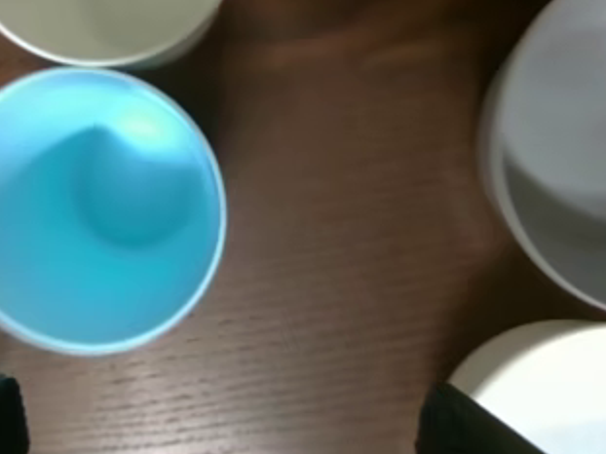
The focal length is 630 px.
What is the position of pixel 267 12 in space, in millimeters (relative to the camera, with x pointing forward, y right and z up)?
(240, -14, 82)

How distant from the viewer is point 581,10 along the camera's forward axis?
0.813ft

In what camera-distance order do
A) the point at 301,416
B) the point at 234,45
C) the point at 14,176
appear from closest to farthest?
1. the point at 14,176
2. the point at 234,45
3. the point at 301,416

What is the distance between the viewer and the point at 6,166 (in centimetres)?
18.6

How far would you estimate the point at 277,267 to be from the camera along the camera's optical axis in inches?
9.97

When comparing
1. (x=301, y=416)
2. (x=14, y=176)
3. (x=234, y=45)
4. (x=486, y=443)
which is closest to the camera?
(x=486, y=443)

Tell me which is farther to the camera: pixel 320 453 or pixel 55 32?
pixel 320 453

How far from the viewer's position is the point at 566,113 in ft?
0.840

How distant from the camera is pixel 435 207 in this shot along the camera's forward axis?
10.09 inches

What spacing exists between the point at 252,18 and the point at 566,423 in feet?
0.663

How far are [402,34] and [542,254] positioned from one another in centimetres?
9.7

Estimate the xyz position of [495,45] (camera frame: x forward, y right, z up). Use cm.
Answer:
(25.0, 7.2, 6.9)

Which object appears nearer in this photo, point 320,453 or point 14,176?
point 14,176

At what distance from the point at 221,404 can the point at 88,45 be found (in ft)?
0.501

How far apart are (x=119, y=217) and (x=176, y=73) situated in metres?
0.061

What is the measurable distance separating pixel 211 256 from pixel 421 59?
129 millimetres

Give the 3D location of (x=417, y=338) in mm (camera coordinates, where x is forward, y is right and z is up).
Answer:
(262, 44, -44)

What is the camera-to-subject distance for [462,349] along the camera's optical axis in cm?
26.5

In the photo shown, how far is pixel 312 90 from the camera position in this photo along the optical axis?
0.246m

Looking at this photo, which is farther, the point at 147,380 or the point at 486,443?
the point at 147,380

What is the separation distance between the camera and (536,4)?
25.0cm

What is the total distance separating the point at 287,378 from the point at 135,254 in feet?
0.260

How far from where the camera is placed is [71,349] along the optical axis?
0.165 m
